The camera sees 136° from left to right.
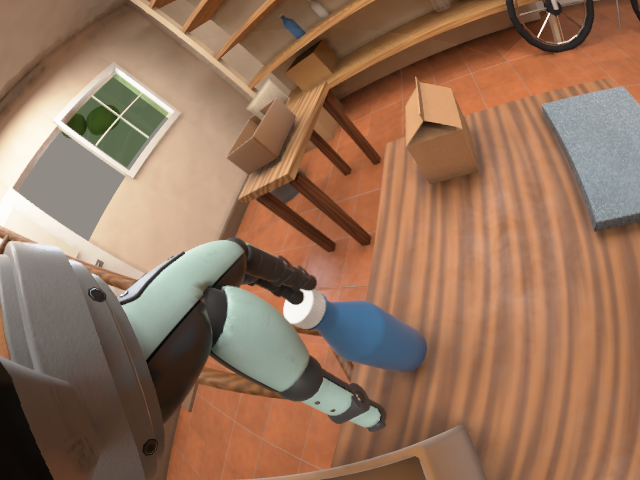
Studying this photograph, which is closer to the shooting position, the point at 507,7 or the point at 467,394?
the point at 467,394

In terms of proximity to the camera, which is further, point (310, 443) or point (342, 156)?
point (342, 156)

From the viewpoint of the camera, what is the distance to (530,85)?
3.520 feet

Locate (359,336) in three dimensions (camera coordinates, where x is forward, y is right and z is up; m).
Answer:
(0.233, 0.036, -0.088)

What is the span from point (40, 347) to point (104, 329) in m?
0.014

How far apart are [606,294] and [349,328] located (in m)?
0.319

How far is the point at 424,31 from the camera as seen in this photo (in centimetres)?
138.4

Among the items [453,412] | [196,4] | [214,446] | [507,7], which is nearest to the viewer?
[453,412]

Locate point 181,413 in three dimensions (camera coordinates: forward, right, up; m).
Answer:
(1.760, -1.183, -1.482)

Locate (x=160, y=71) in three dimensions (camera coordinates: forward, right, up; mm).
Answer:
(2150, -1716, 1813)

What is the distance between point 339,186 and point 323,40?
1.490 m

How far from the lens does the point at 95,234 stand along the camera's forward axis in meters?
1.628

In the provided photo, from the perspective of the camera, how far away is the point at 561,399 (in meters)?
0.175

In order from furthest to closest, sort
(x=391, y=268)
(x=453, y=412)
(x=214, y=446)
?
(x=214, y=446) > (x=391, y=268) > (x=453, y=412)

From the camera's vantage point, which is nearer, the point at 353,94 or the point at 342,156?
the point at 342,156

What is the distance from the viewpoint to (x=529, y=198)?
12.45 inches

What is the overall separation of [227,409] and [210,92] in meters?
3.124

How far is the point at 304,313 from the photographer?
8.00 inches

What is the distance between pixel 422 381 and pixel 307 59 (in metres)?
2.329

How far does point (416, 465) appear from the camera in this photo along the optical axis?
238 mm

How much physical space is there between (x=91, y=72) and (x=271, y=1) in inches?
73.47

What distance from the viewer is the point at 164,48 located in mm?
2173

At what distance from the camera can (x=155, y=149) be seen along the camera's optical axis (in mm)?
2106
